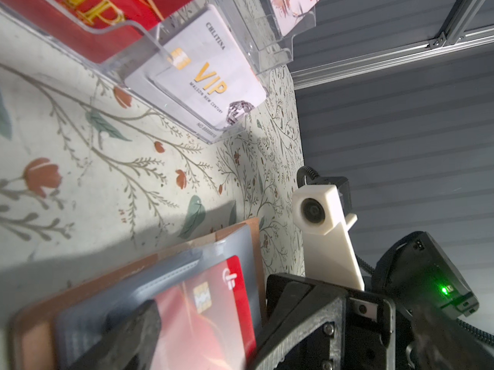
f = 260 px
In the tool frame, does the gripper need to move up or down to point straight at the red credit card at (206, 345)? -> down
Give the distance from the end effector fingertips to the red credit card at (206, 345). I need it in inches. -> 1.9 in
